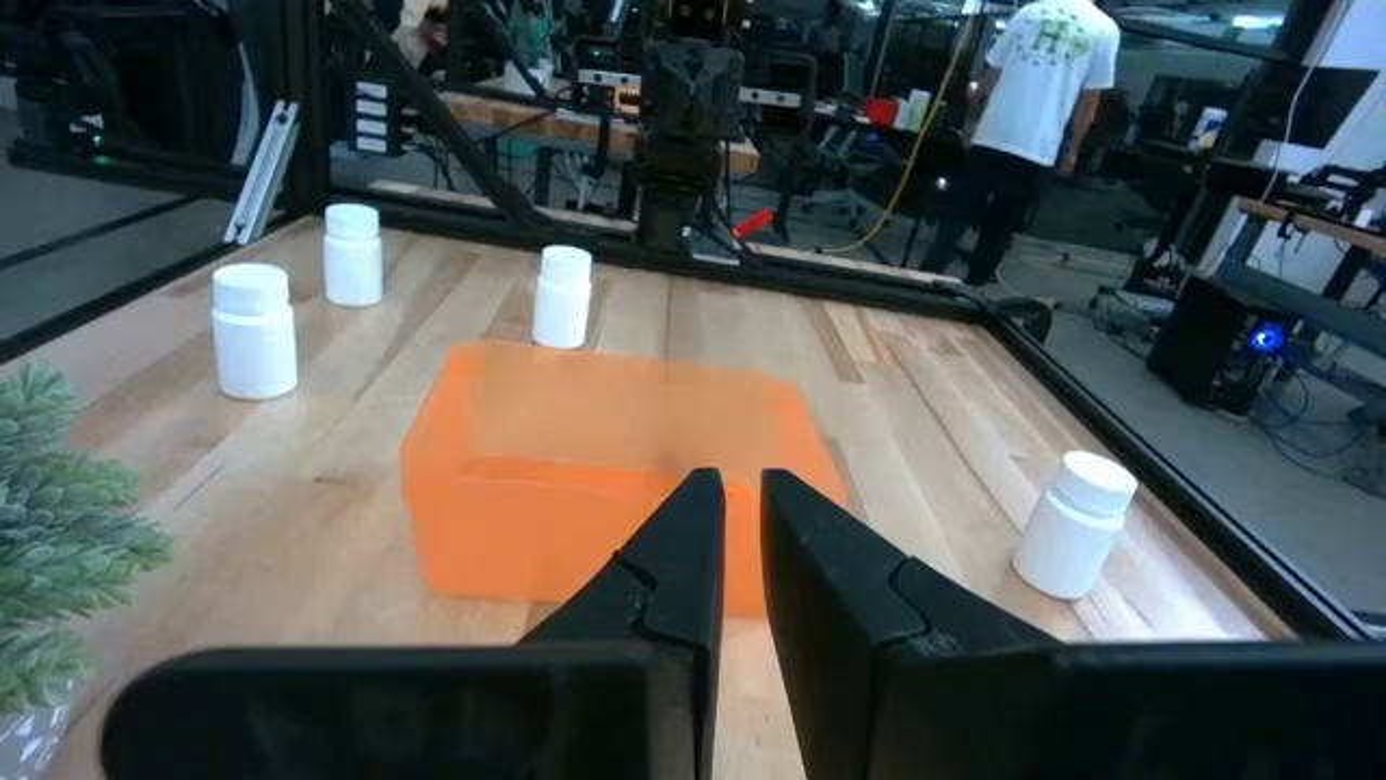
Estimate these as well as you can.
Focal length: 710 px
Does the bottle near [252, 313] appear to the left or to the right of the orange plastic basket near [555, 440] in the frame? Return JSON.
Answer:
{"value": "left"}
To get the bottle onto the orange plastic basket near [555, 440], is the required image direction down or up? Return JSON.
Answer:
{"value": "down"}
